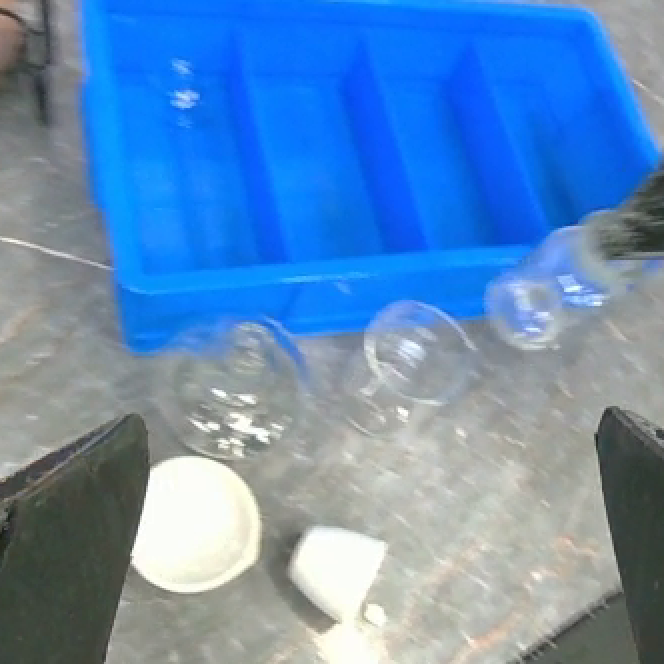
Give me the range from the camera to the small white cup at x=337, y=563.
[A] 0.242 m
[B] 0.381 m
[B] 0.381 m
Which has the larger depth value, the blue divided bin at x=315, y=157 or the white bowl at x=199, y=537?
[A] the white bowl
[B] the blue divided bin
[B] the blue divided bin
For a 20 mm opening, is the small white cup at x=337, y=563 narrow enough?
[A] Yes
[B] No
[B] No
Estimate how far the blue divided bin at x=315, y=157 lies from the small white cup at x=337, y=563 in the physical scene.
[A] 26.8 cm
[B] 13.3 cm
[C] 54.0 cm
[A] 26.8 cm
